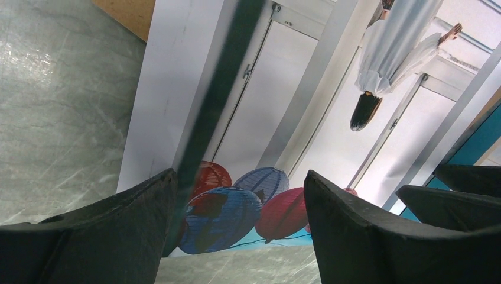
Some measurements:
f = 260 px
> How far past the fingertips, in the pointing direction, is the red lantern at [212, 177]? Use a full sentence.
The fingertips would come level with the red lantern at [212, 177] after a forward move of 0.6 cm.
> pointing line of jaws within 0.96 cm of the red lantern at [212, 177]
No.
